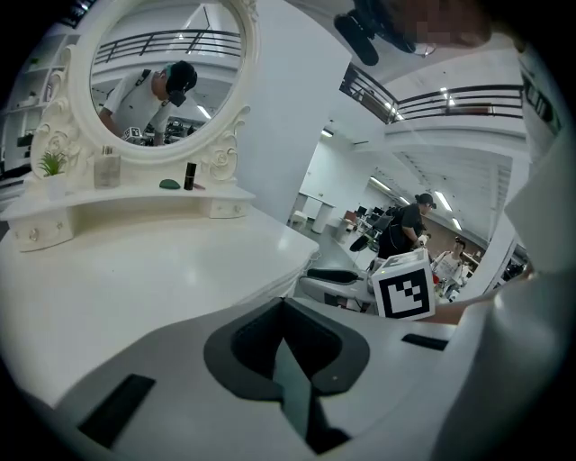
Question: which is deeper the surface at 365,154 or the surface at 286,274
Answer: The surface at 365,154

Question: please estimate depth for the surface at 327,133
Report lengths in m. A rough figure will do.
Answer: ~2.5 metres

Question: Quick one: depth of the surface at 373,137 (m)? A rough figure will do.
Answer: ~2.2 metres

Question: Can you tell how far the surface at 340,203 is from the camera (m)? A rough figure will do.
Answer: ~3.7 metres

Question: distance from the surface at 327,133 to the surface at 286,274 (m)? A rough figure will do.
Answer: ~3.2 metres

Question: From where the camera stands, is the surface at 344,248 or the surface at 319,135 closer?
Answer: The surface at 319,135

